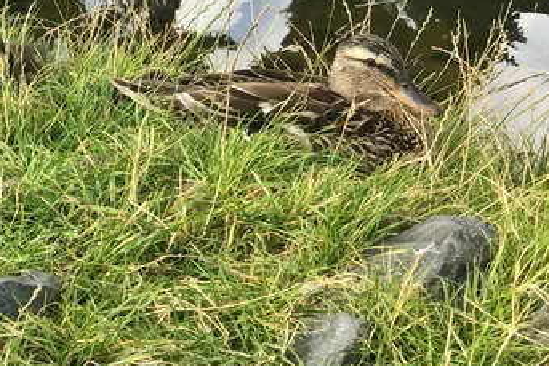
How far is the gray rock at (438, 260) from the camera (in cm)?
239.1
